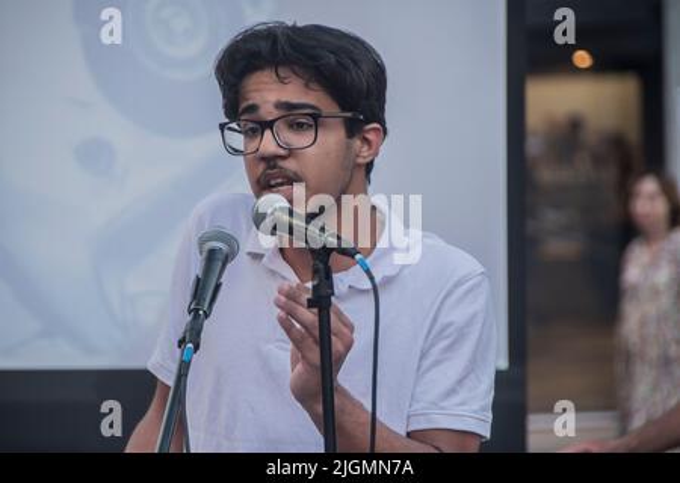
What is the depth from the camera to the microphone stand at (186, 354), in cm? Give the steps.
Edges: (201, 278), (168, 452)
Actual size across the line of sight ≈ 34.6 cm
Apparent size = √((201 - 168)² + (452 - 278)²) = 177 px
Focal length ≈ 2240 px
Depth = focal length × actual size / apparent size = 2240 × 34.6 / 177 = 437.9 cm
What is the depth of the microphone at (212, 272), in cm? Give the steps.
Edges: (225, 230), (188, 311)
Actual size across the line of sight ≈ 18.0 cm
Apparent size = √((225 - 188)² + (311 - 230)²) = 89 px
Depth = focal length × actual size / apparent size = 2240 × 18.0 / 89 = 453.0 cm
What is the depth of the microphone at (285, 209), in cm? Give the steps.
Edges: (252, 220), (359, 251)
Actual size across the line of sight ≈ 21.4 cm
Apparent size = √((359 - 252)² + (251 - 220)²) = 111 px
Depth = focal length × actual size / apparent size = 2240 × 21.4 / 111 = 431.9 cm
